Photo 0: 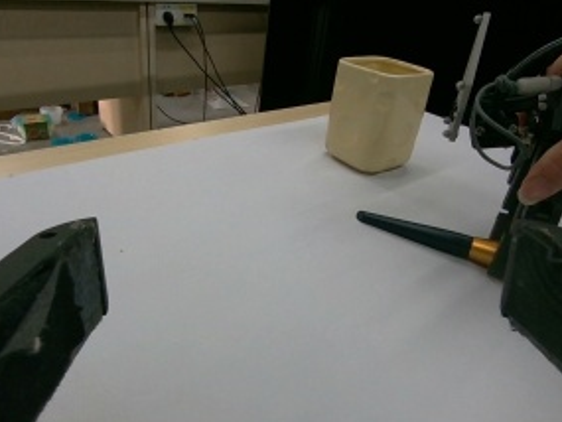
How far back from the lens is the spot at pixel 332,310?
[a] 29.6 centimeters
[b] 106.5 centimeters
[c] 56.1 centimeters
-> a
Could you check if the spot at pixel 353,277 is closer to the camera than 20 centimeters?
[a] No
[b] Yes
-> a
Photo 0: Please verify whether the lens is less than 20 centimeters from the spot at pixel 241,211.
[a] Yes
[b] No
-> b
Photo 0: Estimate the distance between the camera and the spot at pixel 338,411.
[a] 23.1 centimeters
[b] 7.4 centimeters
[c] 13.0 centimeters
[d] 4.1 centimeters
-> a
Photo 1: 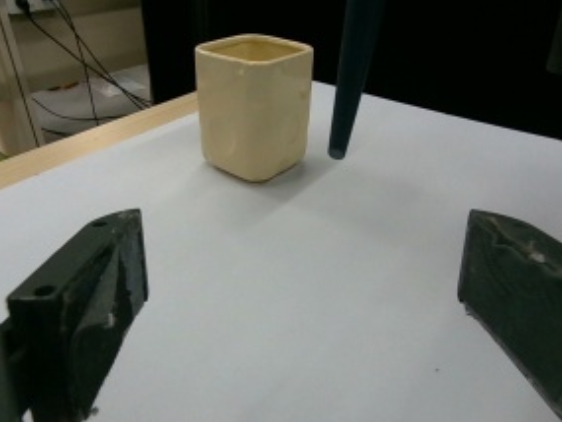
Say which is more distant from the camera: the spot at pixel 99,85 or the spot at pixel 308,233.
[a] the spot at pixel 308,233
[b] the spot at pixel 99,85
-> b
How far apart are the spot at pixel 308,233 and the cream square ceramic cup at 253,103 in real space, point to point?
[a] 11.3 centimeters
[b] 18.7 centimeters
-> a
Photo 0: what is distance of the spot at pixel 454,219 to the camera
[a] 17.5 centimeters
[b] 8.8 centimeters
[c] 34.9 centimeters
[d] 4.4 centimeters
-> c
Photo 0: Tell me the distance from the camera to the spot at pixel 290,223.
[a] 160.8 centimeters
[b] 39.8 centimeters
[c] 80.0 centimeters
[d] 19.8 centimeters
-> b
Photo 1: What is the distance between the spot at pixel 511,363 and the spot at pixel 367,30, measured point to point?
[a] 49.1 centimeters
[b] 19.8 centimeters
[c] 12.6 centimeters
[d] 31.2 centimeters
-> b
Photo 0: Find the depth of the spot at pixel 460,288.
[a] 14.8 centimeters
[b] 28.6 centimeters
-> b
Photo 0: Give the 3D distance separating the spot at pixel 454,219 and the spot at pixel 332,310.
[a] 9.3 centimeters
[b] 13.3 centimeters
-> b
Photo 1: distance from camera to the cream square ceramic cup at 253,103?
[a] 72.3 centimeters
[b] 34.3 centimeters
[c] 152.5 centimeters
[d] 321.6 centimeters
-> b
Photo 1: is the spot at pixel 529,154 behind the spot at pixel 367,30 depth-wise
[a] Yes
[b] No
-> a
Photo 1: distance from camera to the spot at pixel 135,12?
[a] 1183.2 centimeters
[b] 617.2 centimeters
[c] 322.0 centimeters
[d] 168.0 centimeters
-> d
